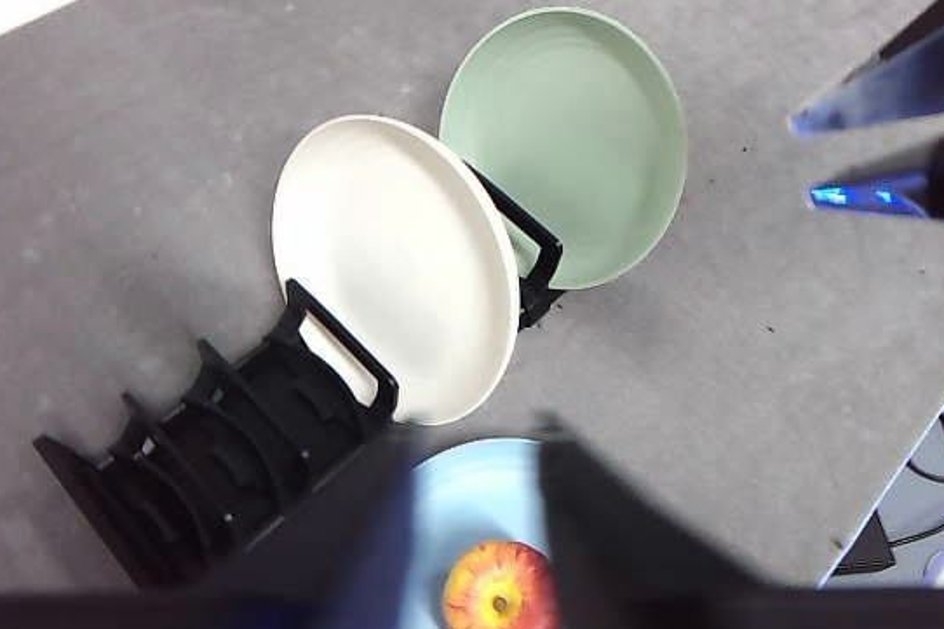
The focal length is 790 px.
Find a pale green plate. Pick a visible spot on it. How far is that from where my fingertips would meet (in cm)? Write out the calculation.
Where the fingertips would meet: pixel (477, 437), depth ≈ 13.3 cm
Pale green plate: pixel (563, 110), depth ≈ 58.0 cm
Ahead = object depth − fingertip depth = 58.0 − 13.3 = 44.7 cm
Right of the fingertips ≈ 6.3 cm
Down from the fingertips ≈ -15.0 cm
Distance = √(ahead² + right² + down²) = √(44.7² + 6.3² + (-15.0)²) = 47.6 cm
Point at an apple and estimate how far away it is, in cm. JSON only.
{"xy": [497, 595], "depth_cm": 42.9}
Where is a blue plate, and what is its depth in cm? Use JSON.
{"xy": [478, 495], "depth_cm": 52.2}
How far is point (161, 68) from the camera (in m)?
0.710
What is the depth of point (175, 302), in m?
0.589
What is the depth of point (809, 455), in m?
0.566
